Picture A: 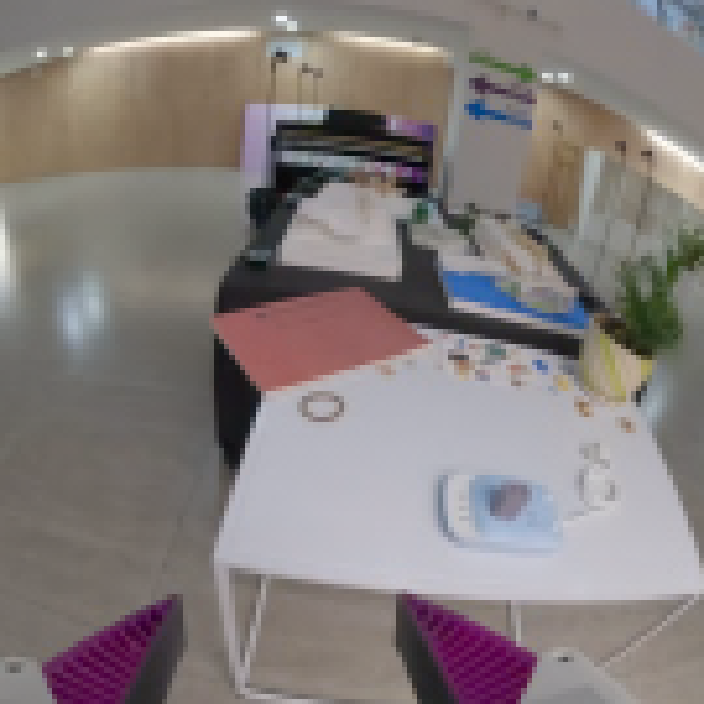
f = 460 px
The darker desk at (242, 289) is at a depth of 112.8 cm.
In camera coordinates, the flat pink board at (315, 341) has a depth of 88.2 cm.
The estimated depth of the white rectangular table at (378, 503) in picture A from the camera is 59.1 cm.
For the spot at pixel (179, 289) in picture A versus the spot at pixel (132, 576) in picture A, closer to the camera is the spot at pixel (132, 576) in picture A.
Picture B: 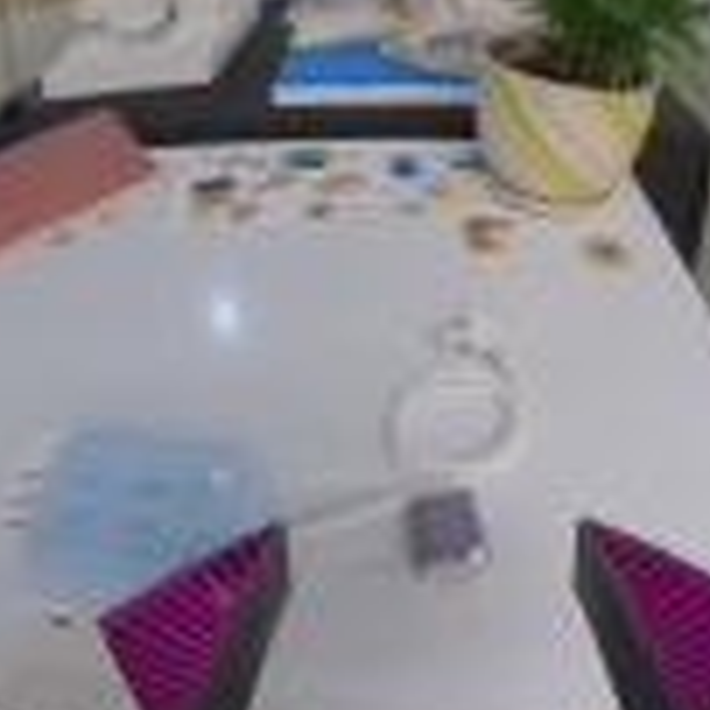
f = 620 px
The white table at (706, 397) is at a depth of 41.6 cm.
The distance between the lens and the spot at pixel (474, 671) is 29.7 cm.
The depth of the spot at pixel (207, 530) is 32.9 cm.
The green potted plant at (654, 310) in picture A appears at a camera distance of 77.4 cm.
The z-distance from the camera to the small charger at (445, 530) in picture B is 33.3 cm.
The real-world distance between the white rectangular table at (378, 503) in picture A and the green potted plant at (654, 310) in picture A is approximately 68.7 cm.
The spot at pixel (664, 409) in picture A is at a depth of 253.0 cm.
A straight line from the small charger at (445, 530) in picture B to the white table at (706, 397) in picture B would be 24.0 cm long.
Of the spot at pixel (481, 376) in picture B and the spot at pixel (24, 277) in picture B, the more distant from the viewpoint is the spot at pixel (24, 277) in picture B.
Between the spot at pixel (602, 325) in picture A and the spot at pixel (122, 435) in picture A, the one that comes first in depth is the spot at pixel (602, 325) in picture A.
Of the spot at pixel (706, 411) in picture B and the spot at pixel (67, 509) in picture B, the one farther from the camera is the spot at pixel (706, 411) in picture B.
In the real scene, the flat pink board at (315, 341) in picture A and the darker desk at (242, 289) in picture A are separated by 34.9 cm, point to point.
